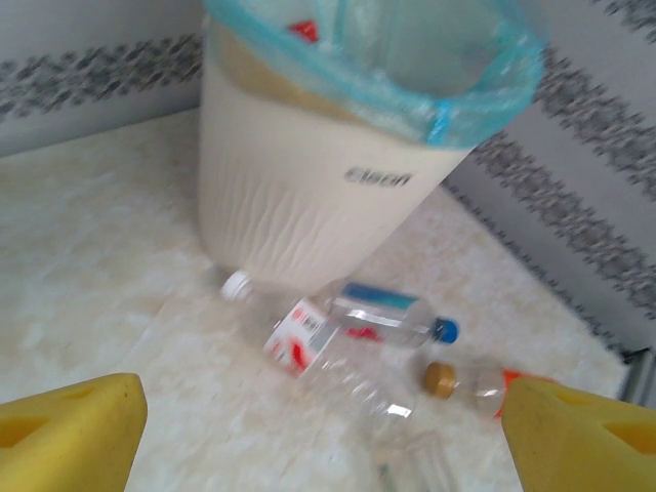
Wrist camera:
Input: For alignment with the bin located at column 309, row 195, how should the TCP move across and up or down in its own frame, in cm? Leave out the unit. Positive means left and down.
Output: +1.2, +2.7
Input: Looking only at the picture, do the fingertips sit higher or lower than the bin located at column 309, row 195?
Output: lower
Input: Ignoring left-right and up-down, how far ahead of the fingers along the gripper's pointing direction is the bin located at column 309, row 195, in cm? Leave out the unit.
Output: 22.9
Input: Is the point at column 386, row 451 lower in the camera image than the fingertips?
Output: yes
